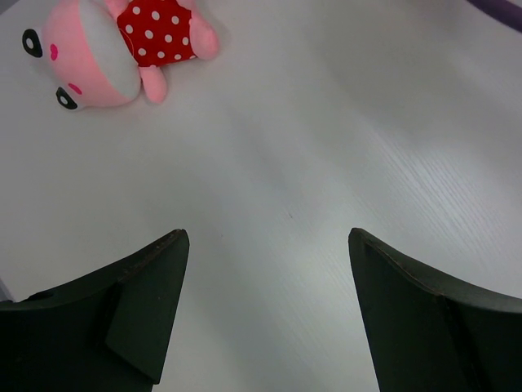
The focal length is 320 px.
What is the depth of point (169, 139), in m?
0.39
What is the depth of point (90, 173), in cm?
39.5
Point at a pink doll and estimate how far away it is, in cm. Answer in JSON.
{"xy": [103, 51], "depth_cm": 31.7}
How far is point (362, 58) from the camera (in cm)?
37.2
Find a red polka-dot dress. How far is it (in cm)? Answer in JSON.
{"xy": [155, 28], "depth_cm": 33.0}
